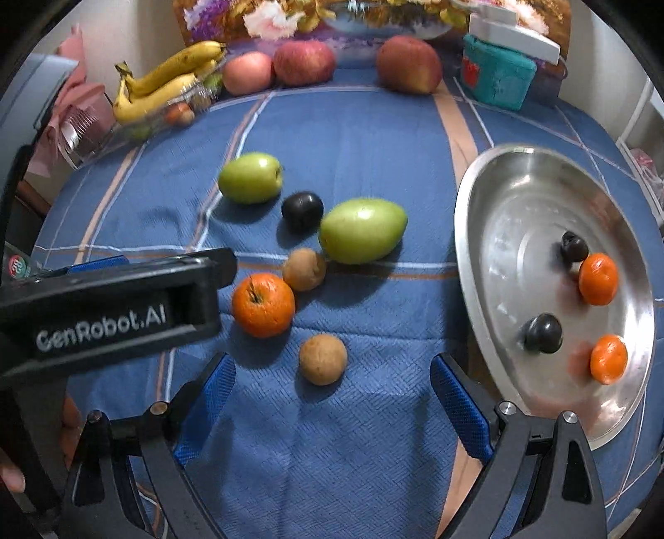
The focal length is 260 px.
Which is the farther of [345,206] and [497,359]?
[345,206]

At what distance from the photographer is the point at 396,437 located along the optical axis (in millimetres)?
117

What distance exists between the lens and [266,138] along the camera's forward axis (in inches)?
8.17

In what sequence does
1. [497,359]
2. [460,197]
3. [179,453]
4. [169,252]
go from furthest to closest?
[169,252] > [460,197] > [497,359] > [179,453]

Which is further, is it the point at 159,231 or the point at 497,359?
the point at 159,231

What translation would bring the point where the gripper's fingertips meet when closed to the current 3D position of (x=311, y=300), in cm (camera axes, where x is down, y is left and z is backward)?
(-2.7, 1.3, -2.2)

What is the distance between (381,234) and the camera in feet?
0.429

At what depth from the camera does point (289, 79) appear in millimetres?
233

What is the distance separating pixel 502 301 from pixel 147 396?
256 mm

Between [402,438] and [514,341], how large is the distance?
90 millimetres

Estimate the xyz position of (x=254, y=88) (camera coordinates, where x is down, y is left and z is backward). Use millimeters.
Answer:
(-253, 99, -245)

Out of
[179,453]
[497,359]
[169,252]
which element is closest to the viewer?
[179,453]

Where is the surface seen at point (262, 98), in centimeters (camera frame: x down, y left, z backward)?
(-22.8, 8.4, -24.2)

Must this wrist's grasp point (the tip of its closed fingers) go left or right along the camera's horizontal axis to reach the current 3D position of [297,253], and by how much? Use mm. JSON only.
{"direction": "left", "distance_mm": 20}

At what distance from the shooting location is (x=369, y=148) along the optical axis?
185 millimetres

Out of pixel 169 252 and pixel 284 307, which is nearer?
pixel 284 307

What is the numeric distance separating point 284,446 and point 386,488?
0.210 feet

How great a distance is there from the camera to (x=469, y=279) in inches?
4.40

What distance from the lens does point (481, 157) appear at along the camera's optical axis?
13.7 centimetres

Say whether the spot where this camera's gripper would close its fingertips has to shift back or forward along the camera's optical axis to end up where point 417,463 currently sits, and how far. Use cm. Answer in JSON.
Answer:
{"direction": "back", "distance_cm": 1.9}

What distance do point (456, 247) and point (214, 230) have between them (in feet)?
0.546

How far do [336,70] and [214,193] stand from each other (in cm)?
25.1

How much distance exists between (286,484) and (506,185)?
254 mm

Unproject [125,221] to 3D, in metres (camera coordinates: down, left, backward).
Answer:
(-0.070, 0.227, -0.206)

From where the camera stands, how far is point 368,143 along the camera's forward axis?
18.7 cm

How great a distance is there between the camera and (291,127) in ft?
0.683

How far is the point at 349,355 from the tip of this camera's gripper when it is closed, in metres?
0.012
